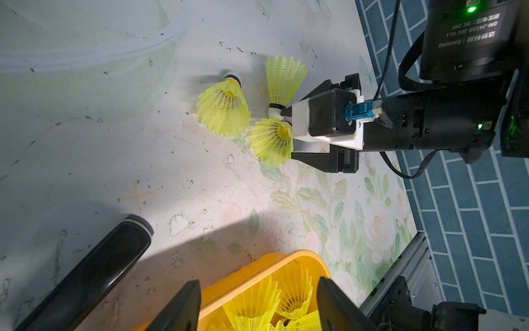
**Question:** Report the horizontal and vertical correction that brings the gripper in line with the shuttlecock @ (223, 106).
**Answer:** 45mm to the left / 56mm up.

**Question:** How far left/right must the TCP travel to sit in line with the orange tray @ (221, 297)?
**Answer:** 31mm to the left.

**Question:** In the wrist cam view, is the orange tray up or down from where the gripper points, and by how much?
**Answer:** 63mm down.

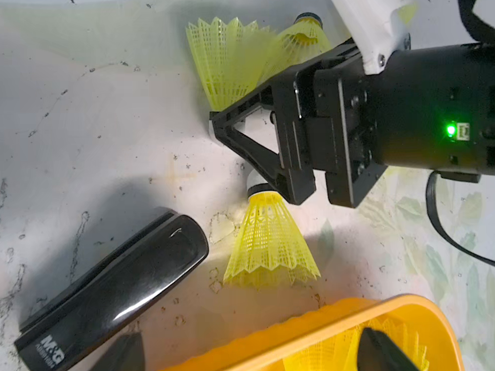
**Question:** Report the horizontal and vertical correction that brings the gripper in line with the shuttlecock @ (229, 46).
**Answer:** 16mm to the left / 37mm up.

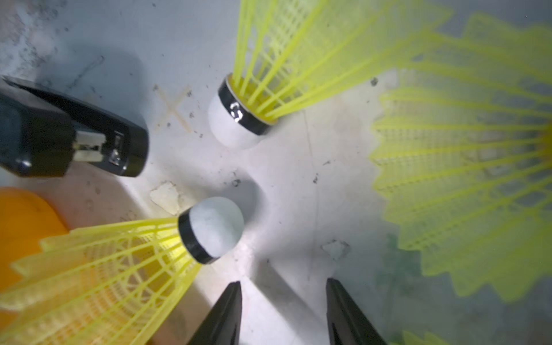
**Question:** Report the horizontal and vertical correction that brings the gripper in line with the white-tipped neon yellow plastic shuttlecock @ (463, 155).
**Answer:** 77mm to the right / 60mm up.

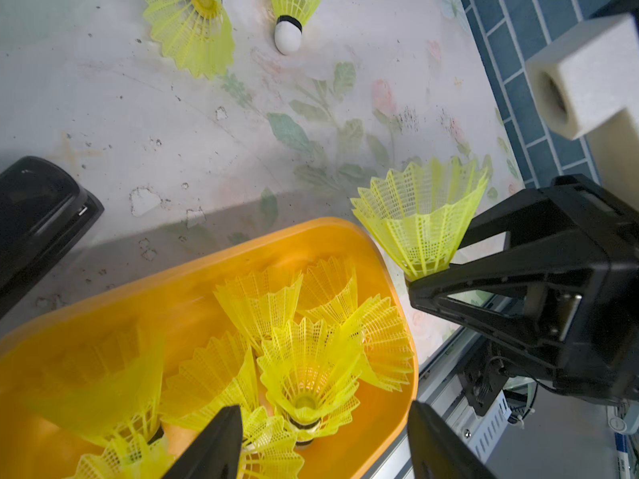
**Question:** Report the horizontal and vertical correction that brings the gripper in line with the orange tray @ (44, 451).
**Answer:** 153mm to the left / 67mm down.

